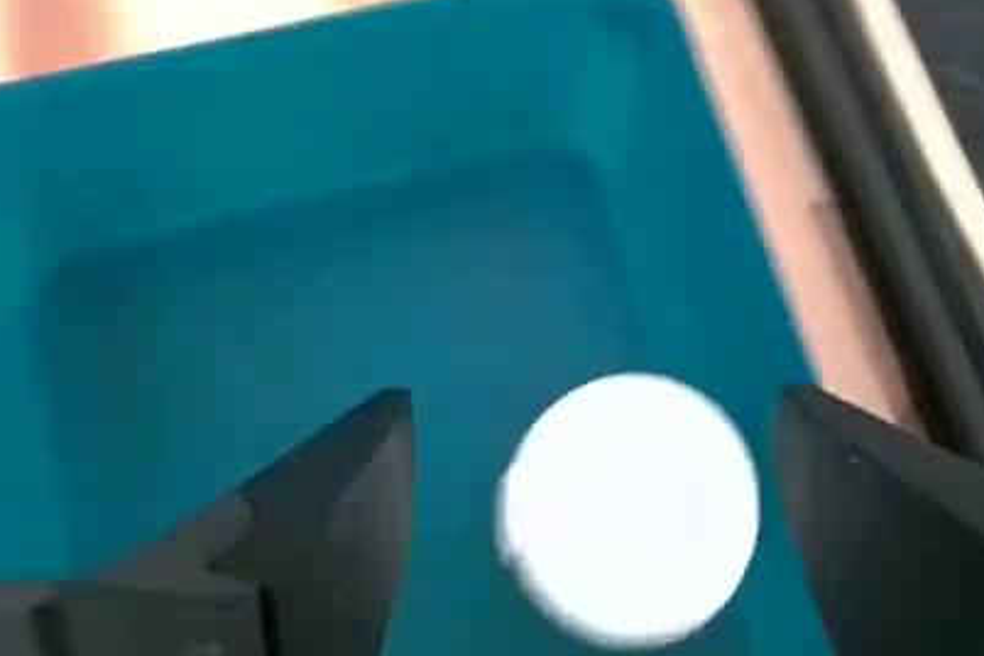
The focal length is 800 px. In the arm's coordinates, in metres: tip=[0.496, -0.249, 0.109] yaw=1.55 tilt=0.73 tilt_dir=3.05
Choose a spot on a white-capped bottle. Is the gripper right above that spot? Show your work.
White-capped bottle: pixel (630, 507)
Spot straight below the gripper: (534, 459)
Offset right in the picture: about 0.016 m
Offset up in the picture: about -0.009 m
Picture right, in the arm's axes = (cos(yaw), sin(yaw)) = (cos(1.55), sin(1.55)) = (0.021, 1.000)
Picture up, in the arm's axes = (-sin(yaw), cos(yaw)) = (-1.000, 0.021)
Move = offset right * picture right + offset up * picture up = 0.016 * (0.021, 1.000) + (-0.009) * (-1.000, 0.021) = (0.009, 0.016) m
New position = tip + move = (0.496, -0.249) + (0.009, 0.016) = (0.505, -0.233) m
Length of the move = sqrt(0.009^2 + 0.016^2) = 0.018 m
Lined up (within 0.02 m)? 0.018 < 0.02, so yes
